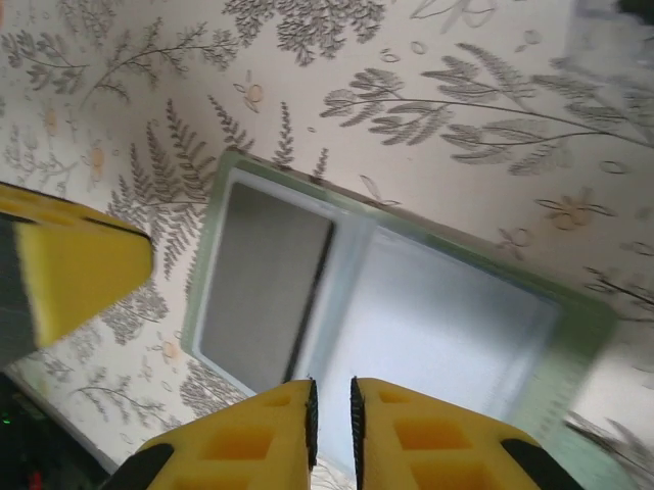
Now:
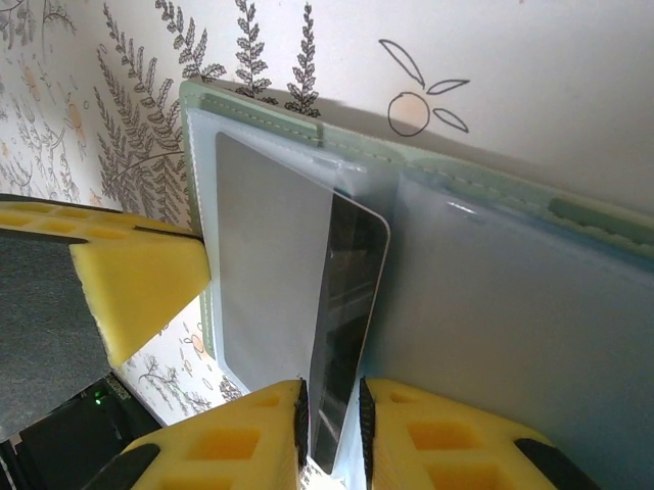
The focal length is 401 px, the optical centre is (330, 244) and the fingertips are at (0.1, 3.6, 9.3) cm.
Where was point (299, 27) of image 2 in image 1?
[320, 147]
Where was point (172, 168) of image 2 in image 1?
[193, 213]
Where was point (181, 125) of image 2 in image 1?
[213, 185]
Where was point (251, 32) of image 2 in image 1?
[287, 139]
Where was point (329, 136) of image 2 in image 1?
[330, 195]
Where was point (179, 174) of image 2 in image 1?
[199, 217]
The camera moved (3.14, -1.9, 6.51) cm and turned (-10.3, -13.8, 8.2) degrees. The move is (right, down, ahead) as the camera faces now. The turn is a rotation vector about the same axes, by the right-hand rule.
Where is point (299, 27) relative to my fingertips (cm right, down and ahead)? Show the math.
Match in image 1: (320, 147)
Lens distortion: small
Corrected for the turn = (320, 147) rotated by (10.3, 13.8, -8.2) degrees = (400, 59)
Disparity in x = 400 - 299 = 101 px
Pixels from centre = 400 - 330 = 70 px
Depth = (focal length · move right - pixels from centre · move ahead) / disparity = (401 · 3.14 - 70 · 6.51) / 101 = (1259.14 - 455.7) / 101 = 803.44 / 101 = 8.0 cm
Right of the camera = (x - centre x) · depth / focal length = (299 - 330) · 8.0 / 401 = -0.6 cm
Down from the camera = (y - centre y) · depth / focal length = (27 - 244) · 8.0 / 401 = -4.3 cm
From the fingertips = (right, down, depth) - fingertips = (-0.6, -4.3, 8.0) - (0.1, 3.6, 9.3) = (-0.7, -7.9, -1.3) cm
Would closing now pinch that exact spot? no
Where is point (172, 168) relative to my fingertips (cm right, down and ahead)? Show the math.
Match in image 1: (193, 213)
Lens distortion: small
Corrected for the turn = (193, 213) rotated by (10.3, 13.8, -8.2) degrees = (284, 155)
Disparity in x = 284 - 172 = 112 px
Pixels from centre = 284 - 330 = -46 px
Depth = (focal length · move right - pixels from centre · move ahead) / disparity = (401 · 3.14 - (-46) · 6.51) / 112 = (1259.14 - (-299.46)) / 112 = 1558.6 / 112 = 13.9 cm
Right of the camera = (x - centre x) · depth / focal length = (172 - 330) · 13.9 / 401 = -5.5 cm
Down from the camera = (y - centre y) · depth / focal length = (168 - 244) · 13.9 / 401 = -2.6 cm
From the fingertips = (right, down, depth) - fingertips = (-5.5, -2.6, 13.9) - (0.1, 3.6, 9.3) = (-5.6, -6.2, 4.6) cm
Would closing now pinch that exact spot? no
